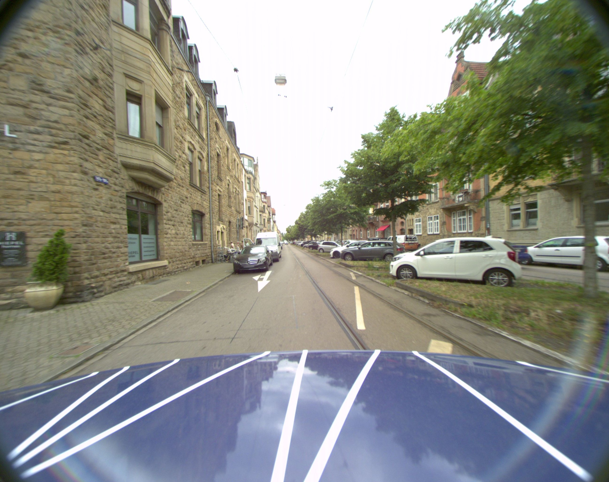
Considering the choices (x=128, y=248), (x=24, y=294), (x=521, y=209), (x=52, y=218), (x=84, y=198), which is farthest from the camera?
(x=521, y=209)

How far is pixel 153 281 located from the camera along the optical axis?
855 cm

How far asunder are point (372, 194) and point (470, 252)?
4849mm

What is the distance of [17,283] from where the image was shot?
502 cm

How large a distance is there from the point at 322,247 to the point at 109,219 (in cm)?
2012

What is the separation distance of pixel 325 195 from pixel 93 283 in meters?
17.4

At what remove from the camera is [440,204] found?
22765 millimetres

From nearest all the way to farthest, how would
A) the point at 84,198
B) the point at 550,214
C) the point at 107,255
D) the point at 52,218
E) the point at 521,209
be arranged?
the point at 52,218, the point at 84,198, the point at 107,255, the point at 550,214, the point at 521,209

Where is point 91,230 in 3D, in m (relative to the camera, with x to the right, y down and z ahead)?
(-5.96, -0.34, 5.96)

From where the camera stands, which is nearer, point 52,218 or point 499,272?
point 52,218

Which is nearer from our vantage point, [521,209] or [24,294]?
[24,294]

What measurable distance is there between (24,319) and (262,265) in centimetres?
773

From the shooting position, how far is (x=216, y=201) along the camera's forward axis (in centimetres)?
1638

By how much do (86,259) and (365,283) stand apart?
8.57 m

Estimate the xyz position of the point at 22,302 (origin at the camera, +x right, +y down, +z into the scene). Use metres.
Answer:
(-6.69, 1.39, 5.05)

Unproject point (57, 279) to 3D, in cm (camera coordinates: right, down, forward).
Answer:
(-587, 85, 506)

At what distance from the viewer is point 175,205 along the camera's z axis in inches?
419

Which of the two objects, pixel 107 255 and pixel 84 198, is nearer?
pixel 84 198

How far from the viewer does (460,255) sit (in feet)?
21.6

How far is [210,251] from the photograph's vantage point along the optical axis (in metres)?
15.4

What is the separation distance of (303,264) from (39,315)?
11.9m

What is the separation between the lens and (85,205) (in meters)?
5.79

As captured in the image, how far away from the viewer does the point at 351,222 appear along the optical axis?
72.8 ft
